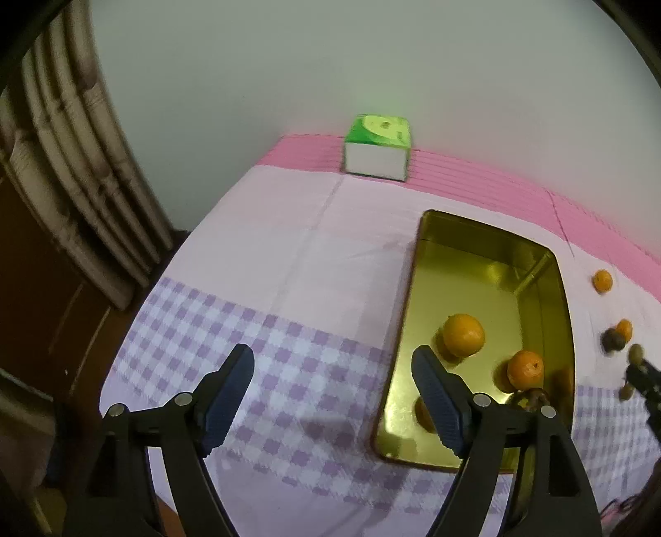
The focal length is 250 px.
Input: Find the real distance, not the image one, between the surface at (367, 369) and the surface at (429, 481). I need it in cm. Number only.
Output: 11.7
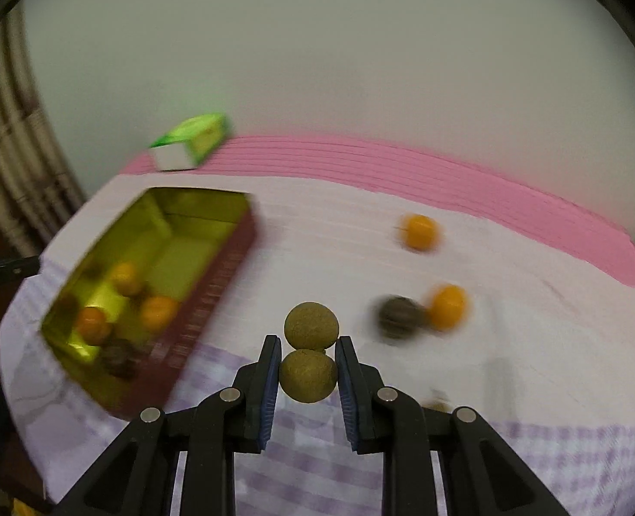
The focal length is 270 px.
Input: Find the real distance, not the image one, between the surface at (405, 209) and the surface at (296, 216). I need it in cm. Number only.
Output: 13.2
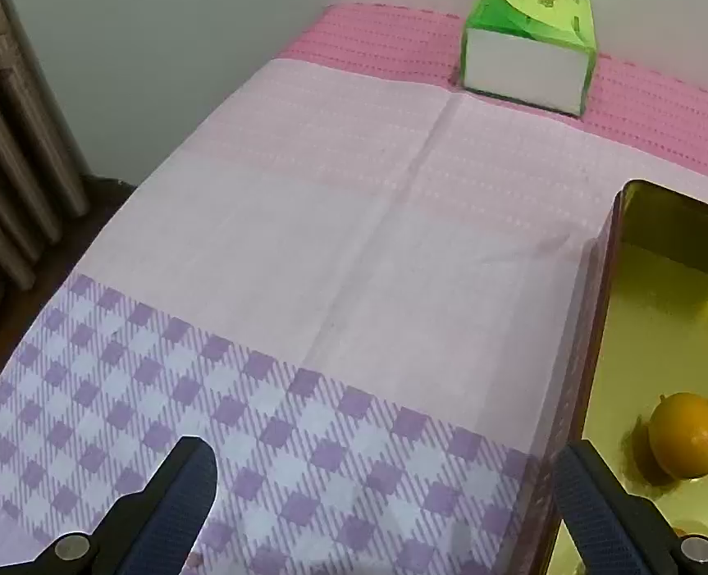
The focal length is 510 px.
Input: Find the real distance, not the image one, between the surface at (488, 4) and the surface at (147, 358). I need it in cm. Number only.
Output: 33.7
